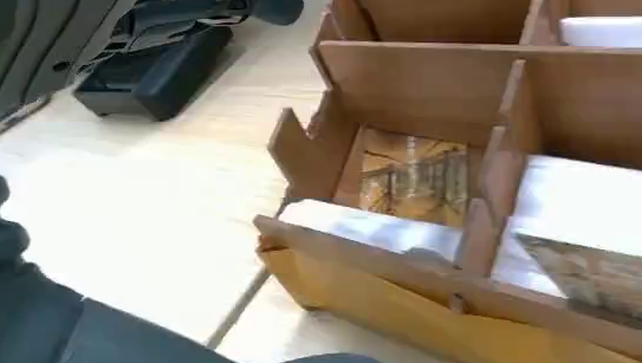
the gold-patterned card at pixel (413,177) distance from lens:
23.4cm
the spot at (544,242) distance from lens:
9.1cm
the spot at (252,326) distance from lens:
27.4cm
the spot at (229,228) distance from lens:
34.9cm
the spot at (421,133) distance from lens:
23.7cm
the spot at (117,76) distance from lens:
57.3cm
